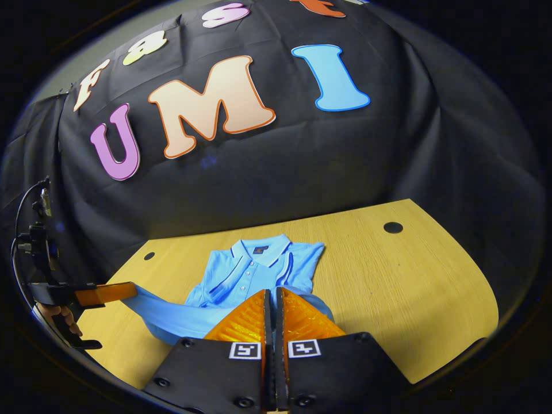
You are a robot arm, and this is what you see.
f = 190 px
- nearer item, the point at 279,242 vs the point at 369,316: The point at 369,316.
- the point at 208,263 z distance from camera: 429 mm.
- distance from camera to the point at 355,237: 425 mm.
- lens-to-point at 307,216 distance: 572 mm.
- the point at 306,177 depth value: 513 mm.
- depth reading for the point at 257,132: 455 mm.
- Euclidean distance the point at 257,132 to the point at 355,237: 402 mm.
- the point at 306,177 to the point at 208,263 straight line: 379 mm.
